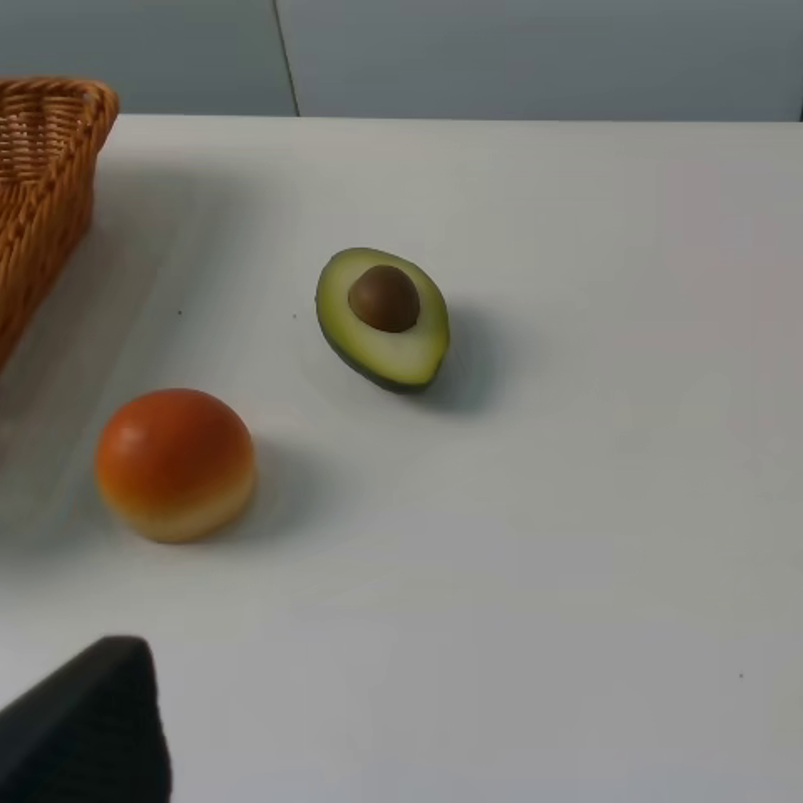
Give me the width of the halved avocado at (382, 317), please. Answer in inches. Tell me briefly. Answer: The width across the halved avocado at (382, 317) works out to 2.6in.
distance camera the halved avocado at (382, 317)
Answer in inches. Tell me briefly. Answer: The halved avocado at (382, 317) lies at roughly 17.5in from the camera.
